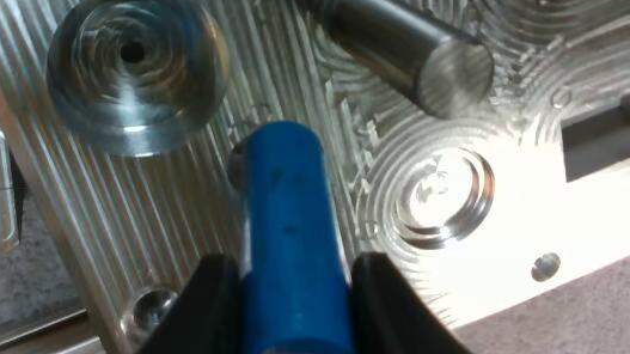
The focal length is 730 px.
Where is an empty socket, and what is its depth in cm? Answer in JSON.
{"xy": [134, 68], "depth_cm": 16.8}
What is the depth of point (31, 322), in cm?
24.1
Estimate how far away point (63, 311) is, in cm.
24.2
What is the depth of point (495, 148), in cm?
19.9
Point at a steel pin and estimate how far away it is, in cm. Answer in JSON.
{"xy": [391, 44], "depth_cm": 14.6}
